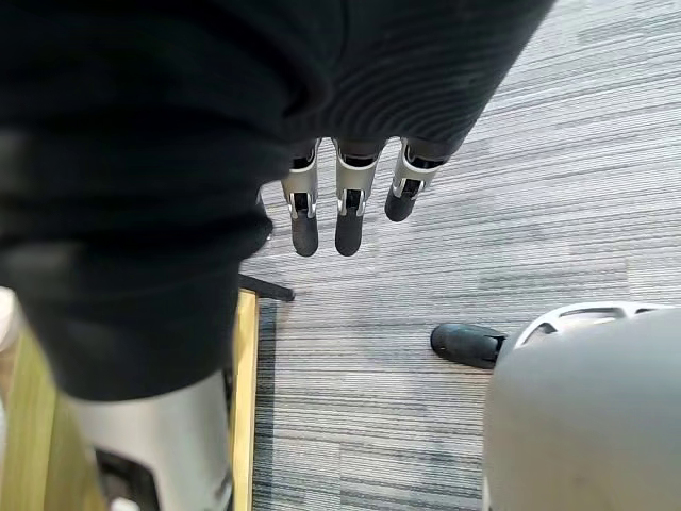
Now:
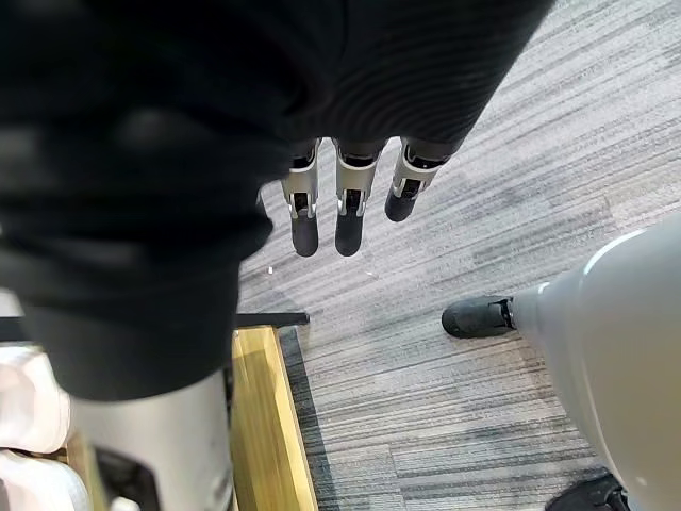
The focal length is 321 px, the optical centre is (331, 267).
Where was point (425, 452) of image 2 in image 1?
[375, 461]
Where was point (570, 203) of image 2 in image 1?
[591, 256]
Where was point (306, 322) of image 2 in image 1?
[291, 299]
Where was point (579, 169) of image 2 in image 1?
[609, 225]
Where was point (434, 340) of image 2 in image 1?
[417, 353]
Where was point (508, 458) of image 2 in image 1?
[456, 487]
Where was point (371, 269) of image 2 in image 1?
[372, 265]
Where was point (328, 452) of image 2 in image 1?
[275, 437]
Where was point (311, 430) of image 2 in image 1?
[264, 410]
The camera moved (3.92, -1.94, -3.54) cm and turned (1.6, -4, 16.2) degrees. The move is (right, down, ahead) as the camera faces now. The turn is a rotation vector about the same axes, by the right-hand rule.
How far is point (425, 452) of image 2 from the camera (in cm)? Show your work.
In image 1: (375, 461)
Lens distortion: small
Corrected for the turn = (375, 461) rotated by (-1.6, 4, -16.2) degrees = (455, 453)
Shift in x = 455 - 425 = 30 px
Pixels from centre = 455 - 331 = 124 px
Depth = (focal length * move right - pixels from centre * move ahead) / shift = (321 * 3.92 - 124 * (-3.54)) / 30 = (1258.32 - (-438.96)) / 30 = 1697.28 / 30 = 56.6 cm
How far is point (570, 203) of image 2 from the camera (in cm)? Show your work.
In image 1: (591, 256)
Lens distortion: small
Corrected for the turn = (591, 256) rotated by (-1.6, 4, -16.2) degrees = (616, 185)
Shift in x = 616 - 570 = 46 px
Pixels from centre = 616 - 331 = 285 px
Depth = (focal length * move right - pixels from centre * move ahead) / shift = (321 * 3.92 - 285 * (-3.54)) / 46 = (1258.32 - (-1008.9)) / 46 = 2267.22 / 46 = 49.3 cm
